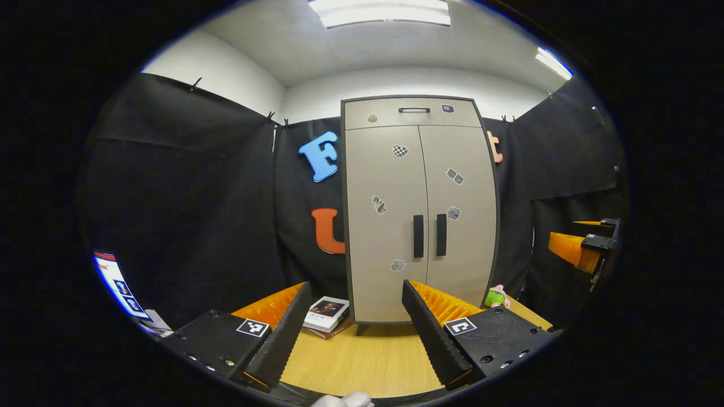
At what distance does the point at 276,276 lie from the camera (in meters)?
0.967

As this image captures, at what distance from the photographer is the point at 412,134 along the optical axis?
545 mm

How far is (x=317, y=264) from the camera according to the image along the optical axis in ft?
3.524

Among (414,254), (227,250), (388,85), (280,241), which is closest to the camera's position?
(414,254)

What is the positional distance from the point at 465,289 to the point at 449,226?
291 mm

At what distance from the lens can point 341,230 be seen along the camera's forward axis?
1.069 m

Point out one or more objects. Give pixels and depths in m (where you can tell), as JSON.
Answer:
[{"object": "beige double-door shoe cabinet", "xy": [418, 209], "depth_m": 0.537}, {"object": "black handle", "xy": [413, 110], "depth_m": 0.545}, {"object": "table", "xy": [362, 362]}]

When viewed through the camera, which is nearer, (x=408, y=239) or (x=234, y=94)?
(x=408, y=239)

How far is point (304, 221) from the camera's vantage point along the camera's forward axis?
3.546 ft

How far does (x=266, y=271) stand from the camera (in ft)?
2.973

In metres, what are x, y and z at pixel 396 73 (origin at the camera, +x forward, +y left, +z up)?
(1.395, -0.381, 1.610)

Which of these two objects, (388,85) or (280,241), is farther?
(388,85)

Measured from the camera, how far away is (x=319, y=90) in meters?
1.531

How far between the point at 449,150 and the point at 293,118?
1600 mm

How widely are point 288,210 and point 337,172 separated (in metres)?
0.411

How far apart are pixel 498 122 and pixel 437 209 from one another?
39.47 inches

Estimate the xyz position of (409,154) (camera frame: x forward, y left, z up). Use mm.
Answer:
(544, -157, 189)

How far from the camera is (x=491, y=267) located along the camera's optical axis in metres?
0.503
